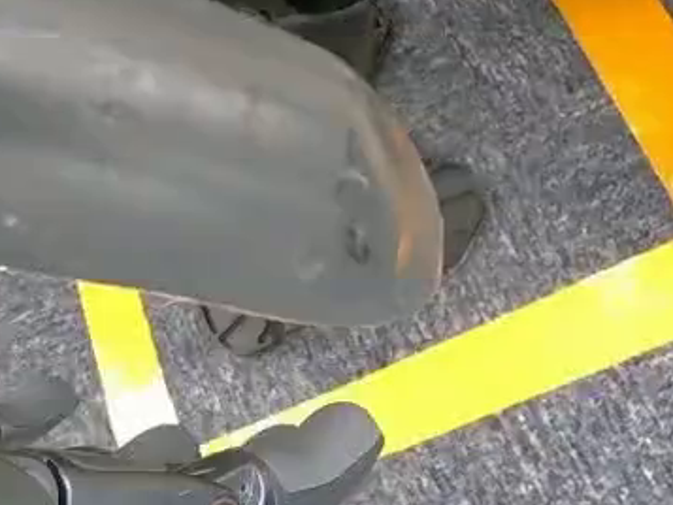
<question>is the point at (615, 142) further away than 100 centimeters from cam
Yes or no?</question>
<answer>no</answer>
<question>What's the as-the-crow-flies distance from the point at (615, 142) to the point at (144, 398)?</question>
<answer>40.5 centimeters</answer>
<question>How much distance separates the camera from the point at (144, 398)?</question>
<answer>67.0 centimeters</answer>
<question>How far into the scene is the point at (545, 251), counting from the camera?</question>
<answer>60.4 centimeters</answer>
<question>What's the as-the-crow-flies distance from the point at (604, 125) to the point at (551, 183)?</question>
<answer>5.3 centimeters</answer>
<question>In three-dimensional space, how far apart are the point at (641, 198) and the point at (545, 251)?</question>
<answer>6.9 centimeters</answer>
